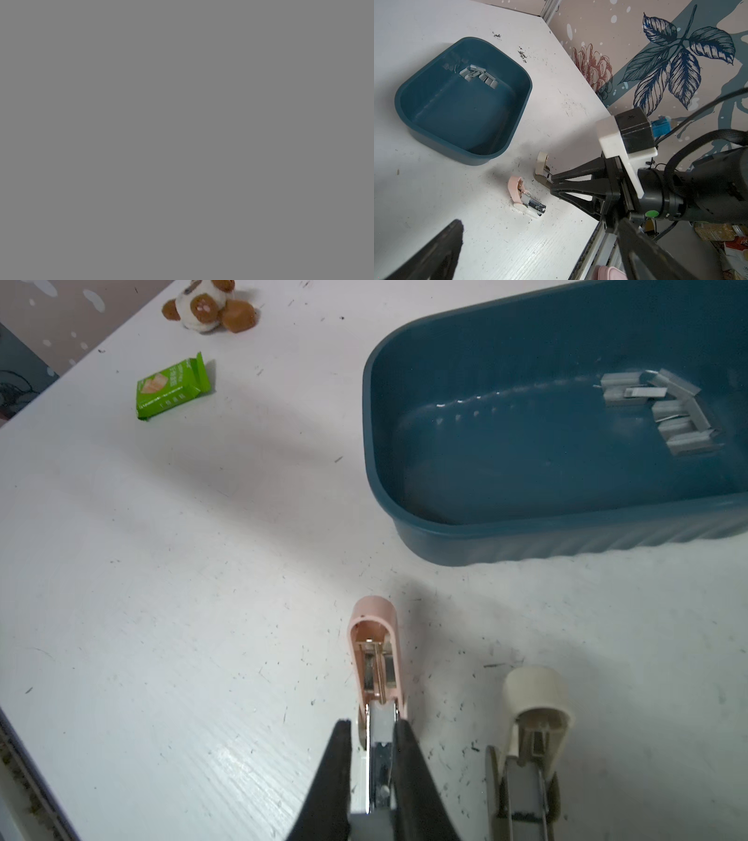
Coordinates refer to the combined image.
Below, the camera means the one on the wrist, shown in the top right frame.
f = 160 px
How far forward is the blue tub at (399,101), measured from the fingertips along where the gripper points in centimetres?

Roughly 13.9 cm

how far should the hand go to the side and up or down to be in front of the blue tub at (399,101)
(Unit: centimetres)

17.7 cm left, 3.4 cm up

